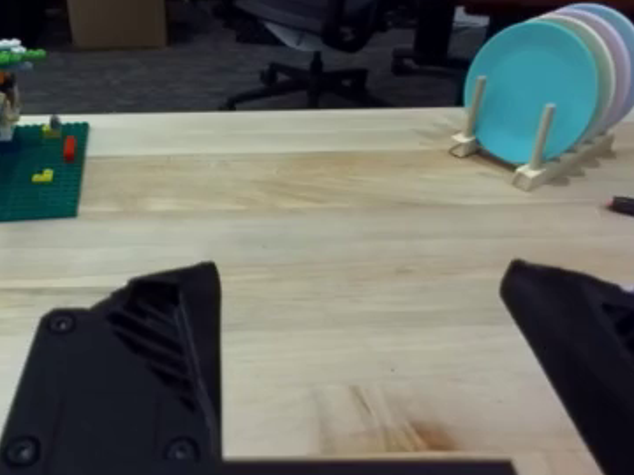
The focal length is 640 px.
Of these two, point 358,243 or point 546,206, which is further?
point 546,206

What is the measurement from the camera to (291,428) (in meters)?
0.351

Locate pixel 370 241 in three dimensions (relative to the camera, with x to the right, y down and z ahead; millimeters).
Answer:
(39, 3, 493)

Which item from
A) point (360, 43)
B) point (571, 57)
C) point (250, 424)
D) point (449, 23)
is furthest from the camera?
point (449, 23)

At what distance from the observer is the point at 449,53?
10.108ft

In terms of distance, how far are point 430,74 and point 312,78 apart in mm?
702

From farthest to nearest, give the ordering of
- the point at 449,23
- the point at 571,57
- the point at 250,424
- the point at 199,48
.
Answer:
1. the point at 199,48
2. the point at 449,23
3. the point at 571,57
4. the point at 250,424

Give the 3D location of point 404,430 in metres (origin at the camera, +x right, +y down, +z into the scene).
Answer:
(0.046, 0.104, 0.359)

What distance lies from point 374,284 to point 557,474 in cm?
16.1

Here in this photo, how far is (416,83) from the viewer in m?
2.852

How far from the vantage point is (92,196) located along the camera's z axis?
20.27 inches

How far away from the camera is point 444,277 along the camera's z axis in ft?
1.532

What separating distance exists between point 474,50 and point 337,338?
2.960 metres

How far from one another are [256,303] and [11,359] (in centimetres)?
15.9

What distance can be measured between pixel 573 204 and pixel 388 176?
14.6 centimetres

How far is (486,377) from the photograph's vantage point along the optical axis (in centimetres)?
39.6

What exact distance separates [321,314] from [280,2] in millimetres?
1963

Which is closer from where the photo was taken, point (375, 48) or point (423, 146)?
point (423, 146)

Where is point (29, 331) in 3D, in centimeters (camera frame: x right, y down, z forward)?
(-18.3, 6.1, 38.8)

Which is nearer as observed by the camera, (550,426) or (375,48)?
(550,426)

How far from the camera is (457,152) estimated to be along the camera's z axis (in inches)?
23.78

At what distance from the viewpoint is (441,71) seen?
297.4cm

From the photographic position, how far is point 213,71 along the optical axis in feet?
9.572
